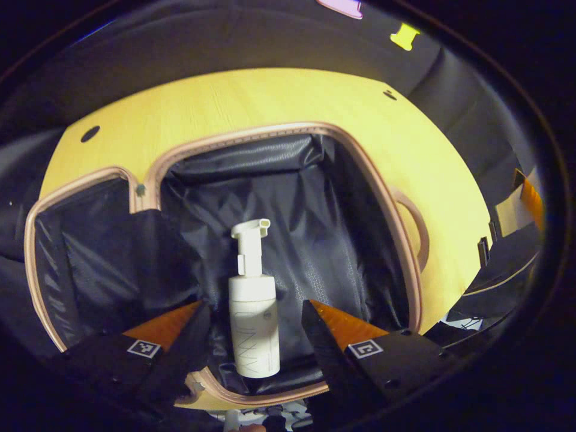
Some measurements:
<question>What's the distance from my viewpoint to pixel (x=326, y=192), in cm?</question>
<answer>Maybe 23.7 centimeters.</answer>
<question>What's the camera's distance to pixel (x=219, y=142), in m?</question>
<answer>Approximately 0.173 meters.</answer>
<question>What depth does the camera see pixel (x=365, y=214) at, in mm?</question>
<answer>199 millimeters, roughly.</answer>
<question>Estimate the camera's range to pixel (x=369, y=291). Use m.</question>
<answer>Pixel (x=369, y=291) sits about 0.198 meters away.</answer>
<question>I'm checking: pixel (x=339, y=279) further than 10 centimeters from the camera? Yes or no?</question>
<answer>yes</answer>
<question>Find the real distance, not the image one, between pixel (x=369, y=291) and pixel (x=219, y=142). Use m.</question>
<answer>About 0.247 meters, straight-line.</answer>
